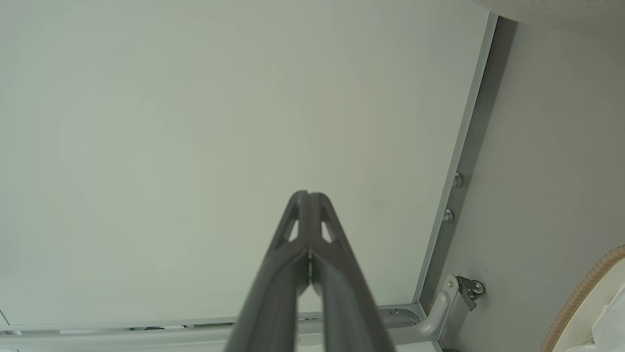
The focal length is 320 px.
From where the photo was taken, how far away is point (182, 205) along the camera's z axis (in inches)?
27.78

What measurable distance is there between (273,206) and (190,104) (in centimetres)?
29.1

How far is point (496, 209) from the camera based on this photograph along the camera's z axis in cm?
71.3

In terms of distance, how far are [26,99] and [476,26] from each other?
860mm

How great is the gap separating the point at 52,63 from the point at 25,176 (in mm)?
253

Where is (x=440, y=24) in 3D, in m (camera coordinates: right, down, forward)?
(0.241, -0.284, 0.599)

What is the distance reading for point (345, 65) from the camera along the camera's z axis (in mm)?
617

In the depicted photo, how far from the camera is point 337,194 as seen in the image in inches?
29.50

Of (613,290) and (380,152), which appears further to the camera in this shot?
(380,152)

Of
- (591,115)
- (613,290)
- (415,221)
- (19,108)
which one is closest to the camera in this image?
(613,290)

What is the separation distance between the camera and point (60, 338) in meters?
0.738

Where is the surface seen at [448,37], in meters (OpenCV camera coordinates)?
(0.260, -0.265, 0.611)

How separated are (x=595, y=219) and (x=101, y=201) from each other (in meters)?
0.912

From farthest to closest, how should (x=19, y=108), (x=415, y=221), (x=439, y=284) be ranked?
(x=439, y=284) > (x=415, y=221) > (x=19, y=108)

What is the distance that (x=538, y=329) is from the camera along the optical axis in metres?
0.600

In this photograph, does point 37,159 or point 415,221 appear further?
point 415,221

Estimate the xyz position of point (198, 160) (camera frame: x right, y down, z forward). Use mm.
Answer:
(-243, -33, 664)

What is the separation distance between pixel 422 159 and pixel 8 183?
2.920 ft

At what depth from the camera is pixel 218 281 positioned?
0.822 m

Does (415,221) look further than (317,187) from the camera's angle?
Yes

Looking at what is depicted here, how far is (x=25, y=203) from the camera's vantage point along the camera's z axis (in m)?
0.637

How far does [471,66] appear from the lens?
0.644 meters

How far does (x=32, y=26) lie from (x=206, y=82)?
0.987 feet
